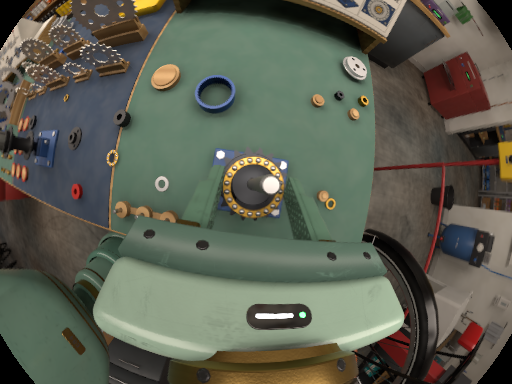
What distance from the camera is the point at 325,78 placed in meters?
0.242

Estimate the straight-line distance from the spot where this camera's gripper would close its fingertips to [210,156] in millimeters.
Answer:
104

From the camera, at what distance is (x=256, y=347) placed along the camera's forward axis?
3.2 centimetres

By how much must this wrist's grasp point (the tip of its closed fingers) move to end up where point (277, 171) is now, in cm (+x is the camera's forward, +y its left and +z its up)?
(0.4, -2.0, 0.9)

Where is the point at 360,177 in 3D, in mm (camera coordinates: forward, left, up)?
(257, -174, 24)

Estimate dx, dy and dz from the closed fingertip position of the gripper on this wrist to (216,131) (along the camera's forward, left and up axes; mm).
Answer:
(75, 53, 73)

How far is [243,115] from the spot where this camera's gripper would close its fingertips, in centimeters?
12.6

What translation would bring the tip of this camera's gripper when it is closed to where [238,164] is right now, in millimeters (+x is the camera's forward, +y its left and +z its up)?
(0, 15, 14)

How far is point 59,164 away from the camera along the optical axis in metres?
0.190

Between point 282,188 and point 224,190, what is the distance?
52 millimetres

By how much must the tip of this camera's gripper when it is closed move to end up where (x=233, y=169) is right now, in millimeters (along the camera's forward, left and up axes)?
(-2, 19, 10)

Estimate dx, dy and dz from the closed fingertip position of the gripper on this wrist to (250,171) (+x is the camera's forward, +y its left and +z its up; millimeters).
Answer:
(11, 5, 10)

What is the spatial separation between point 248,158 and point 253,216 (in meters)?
0.051

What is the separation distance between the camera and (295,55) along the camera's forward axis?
234 mm

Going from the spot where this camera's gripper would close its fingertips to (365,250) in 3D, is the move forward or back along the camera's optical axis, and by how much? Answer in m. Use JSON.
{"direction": "back", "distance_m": 0.083}

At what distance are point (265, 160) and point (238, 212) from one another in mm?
52

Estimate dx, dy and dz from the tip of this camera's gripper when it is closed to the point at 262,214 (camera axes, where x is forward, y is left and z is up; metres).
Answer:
(0.004, -0.006, -0.030)

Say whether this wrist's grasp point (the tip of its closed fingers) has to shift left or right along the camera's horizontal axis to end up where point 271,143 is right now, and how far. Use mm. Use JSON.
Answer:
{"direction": "right", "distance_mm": 22}

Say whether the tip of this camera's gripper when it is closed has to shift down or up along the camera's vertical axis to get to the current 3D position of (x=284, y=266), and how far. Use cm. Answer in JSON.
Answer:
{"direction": "down", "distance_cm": 3.5}

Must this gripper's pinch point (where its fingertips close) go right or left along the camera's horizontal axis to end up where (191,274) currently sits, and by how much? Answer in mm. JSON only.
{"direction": "left", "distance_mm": 19}
